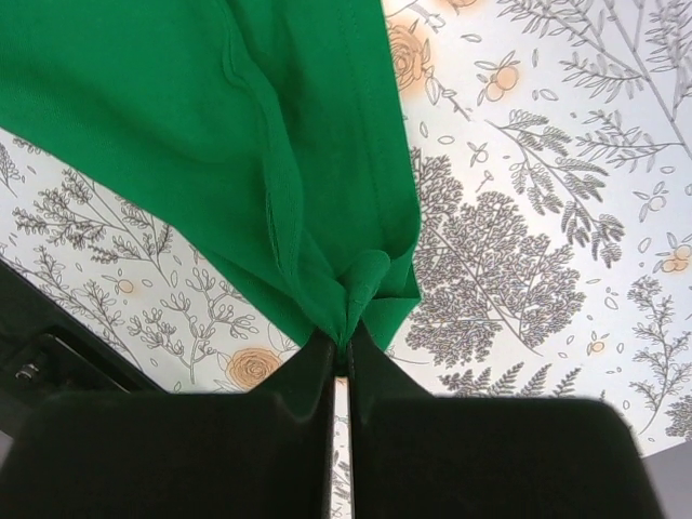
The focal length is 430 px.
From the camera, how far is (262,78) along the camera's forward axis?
0.596 feet

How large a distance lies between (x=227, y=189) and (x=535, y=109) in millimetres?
150

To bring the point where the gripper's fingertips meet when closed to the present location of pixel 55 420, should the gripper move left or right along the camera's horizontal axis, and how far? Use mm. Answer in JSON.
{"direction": "left", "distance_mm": 21}

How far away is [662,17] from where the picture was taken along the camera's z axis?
181 mm

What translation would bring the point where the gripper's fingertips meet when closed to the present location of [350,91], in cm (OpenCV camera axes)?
(0.3, -9.5, 3.7)

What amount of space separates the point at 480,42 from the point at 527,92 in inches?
1.26

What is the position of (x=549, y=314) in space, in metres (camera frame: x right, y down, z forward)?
(0.122, 0.030, 0.253)

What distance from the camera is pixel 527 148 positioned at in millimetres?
208

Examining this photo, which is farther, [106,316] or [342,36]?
[106,316]

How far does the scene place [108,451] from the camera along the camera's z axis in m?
0.031

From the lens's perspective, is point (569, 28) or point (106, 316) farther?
point (106, 316)

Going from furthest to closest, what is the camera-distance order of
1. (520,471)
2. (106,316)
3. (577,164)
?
(106,316), (577,164), (520,471)

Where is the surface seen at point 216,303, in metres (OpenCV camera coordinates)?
(-0.078, 0.024, 0.256)

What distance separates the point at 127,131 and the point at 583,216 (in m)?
0.232

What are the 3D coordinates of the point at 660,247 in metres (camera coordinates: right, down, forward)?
(0.172, -0.009, 0.231)

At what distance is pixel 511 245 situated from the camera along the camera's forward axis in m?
0.233

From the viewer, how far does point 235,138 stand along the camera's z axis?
0.635 feet

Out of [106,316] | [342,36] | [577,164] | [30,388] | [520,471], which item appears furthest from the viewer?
[30,388]

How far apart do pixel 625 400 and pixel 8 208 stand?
0.397 meters

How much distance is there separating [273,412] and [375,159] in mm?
166

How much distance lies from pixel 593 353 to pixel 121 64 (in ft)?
0.996

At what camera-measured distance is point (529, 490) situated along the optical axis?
2.9cm

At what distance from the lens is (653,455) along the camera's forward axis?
30.9 cm

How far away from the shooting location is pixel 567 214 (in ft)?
0.734

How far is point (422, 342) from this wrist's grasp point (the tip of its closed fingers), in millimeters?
130

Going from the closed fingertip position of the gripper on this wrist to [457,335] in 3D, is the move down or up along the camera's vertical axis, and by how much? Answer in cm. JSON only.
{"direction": "down", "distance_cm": 2.5}
